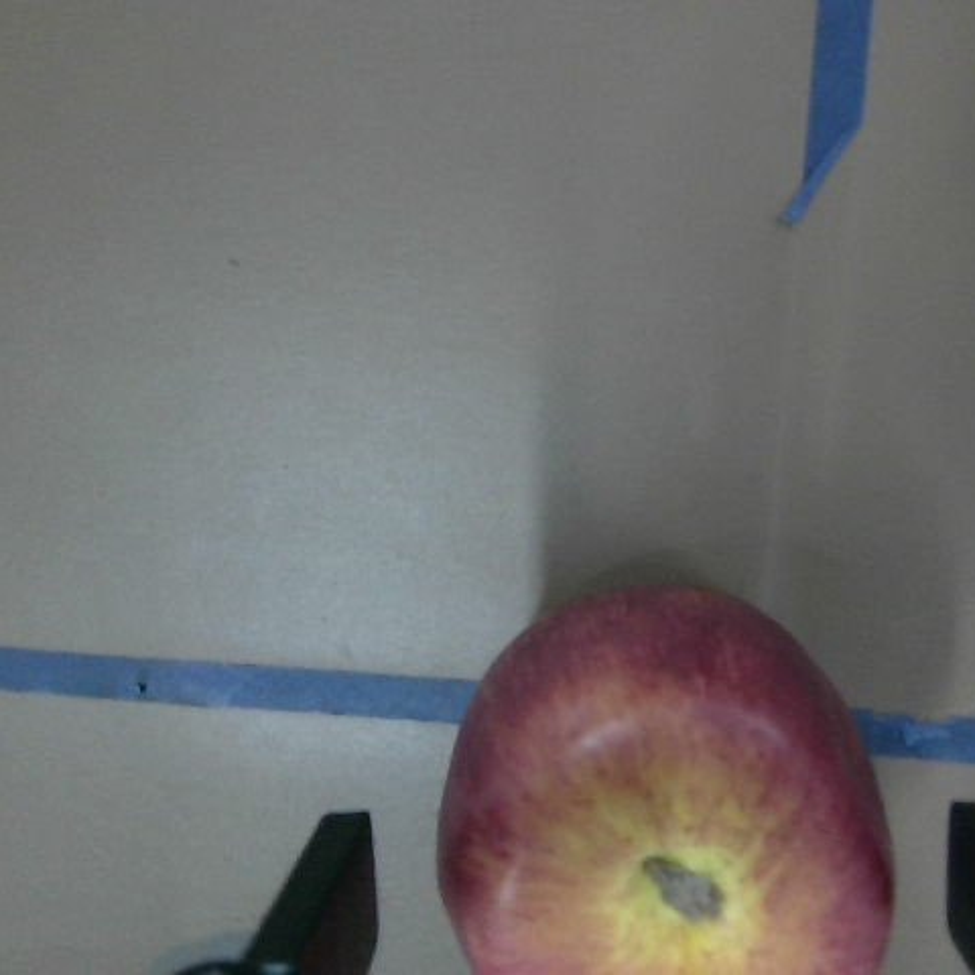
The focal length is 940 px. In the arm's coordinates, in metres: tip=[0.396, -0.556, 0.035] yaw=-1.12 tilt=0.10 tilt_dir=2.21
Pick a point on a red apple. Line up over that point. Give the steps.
Red apple: pixel (665, 811)
Spot straight below the gripper: (656, 833)
Error right in the picture: about 0.002 m
Error up in the picture: about 0.016 m
Picture right, in the arm's axes = (cos(yaw), sin(yaw)) = (cos(-1.12), sin(-1.12)) = (0.436, -0.900)
Picture up, in the arm's axes = (-sin(yaw), cos(yaw)) = (0.900, 0.436)
Move = error right * picture right + error up * picture up = 0.002 * (0.436, -0.900) + 0.016 * (0.900, 0.436) = (0.015, 0.005) m
New position = tip + move = (0.396, -0.556) + (0.015, 0.005) = (0.411, -0.551) m
Distance to move = sqrt(0.015^2 + 0.005^2) = 0.016 m
Lined up before moving (within 0.02 m)? 0.016 < 0.02, so yes
